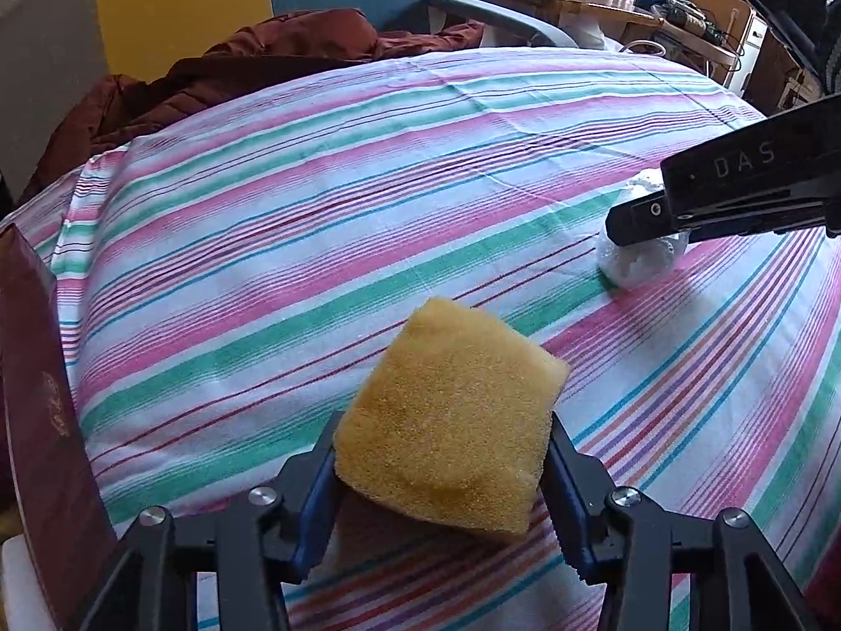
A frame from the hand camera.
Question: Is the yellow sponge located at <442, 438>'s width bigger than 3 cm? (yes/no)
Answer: yes

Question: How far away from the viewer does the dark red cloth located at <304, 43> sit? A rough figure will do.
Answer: 38 cm

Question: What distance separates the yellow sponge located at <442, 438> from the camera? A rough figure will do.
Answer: 10 cm

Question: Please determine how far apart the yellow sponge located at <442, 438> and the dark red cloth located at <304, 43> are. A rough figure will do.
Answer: 49 cm

